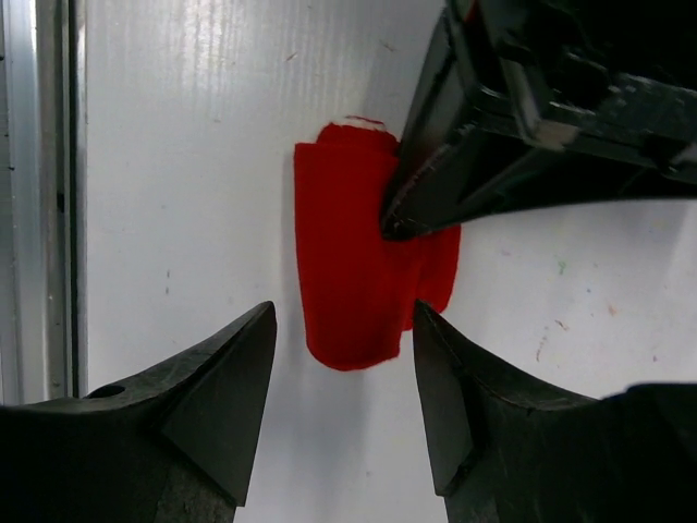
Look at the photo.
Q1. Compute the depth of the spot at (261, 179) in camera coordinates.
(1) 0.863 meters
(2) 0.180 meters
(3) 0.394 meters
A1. 2

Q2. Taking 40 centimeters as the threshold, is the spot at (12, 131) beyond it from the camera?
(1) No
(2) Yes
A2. 1

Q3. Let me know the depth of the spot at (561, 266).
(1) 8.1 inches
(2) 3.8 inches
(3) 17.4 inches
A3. 1

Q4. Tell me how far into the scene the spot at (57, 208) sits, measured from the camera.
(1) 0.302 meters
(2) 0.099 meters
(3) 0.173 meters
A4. 3

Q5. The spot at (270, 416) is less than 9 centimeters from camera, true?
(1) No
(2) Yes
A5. 1

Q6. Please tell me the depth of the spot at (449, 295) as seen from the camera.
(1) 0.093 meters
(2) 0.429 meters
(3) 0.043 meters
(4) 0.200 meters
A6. 4

